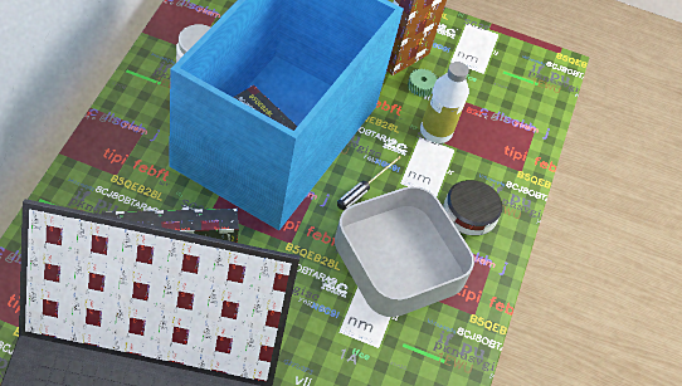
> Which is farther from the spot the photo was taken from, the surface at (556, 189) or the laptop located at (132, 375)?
It's the surface at (556, 189).
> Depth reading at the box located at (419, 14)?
About 1.60 meters from the camera.
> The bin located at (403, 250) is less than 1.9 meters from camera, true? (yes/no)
Yes.
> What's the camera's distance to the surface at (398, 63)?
The camera is 1.68 meters from the surface at (398, 63).
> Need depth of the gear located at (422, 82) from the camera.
1.67 meters from the camera.
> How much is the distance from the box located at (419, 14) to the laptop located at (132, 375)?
I'd say 0.72 meters.
